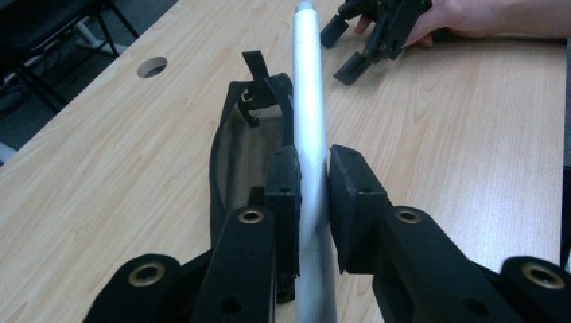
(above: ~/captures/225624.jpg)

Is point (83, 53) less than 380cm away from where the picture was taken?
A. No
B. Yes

B

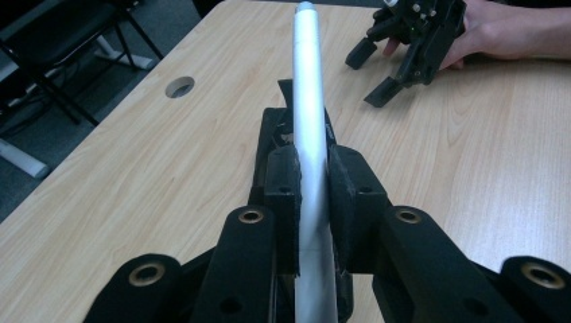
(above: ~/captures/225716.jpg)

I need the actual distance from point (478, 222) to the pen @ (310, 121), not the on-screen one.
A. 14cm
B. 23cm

B

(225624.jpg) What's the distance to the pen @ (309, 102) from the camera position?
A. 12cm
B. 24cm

A

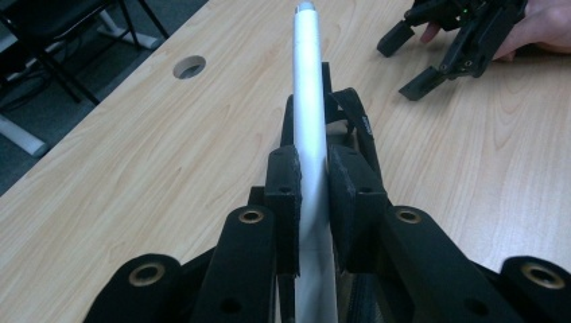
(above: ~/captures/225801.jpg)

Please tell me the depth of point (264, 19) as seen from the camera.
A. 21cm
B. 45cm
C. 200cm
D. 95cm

B

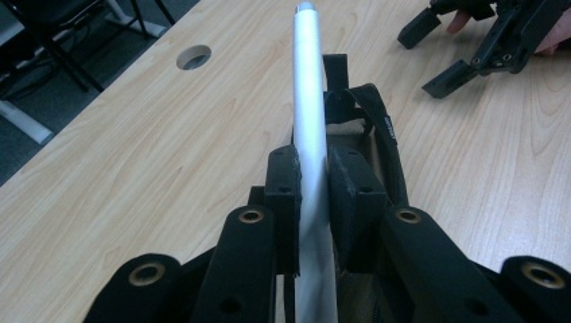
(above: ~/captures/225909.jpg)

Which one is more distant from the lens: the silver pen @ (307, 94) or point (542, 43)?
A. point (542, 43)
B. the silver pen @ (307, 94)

A

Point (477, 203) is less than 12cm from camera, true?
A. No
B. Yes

A

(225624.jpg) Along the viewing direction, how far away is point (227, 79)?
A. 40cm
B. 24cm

A

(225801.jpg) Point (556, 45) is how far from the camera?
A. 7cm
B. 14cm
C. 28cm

C

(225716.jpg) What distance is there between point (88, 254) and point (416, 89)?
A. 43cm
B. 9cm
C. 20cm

A

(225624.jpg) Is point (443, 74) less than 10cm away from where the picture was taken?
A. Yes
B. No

B

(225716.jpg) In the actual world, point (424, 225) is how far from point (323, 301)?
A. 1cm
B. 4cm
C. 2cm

B

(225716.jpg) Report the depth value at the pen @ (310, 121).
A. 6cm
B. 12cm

B

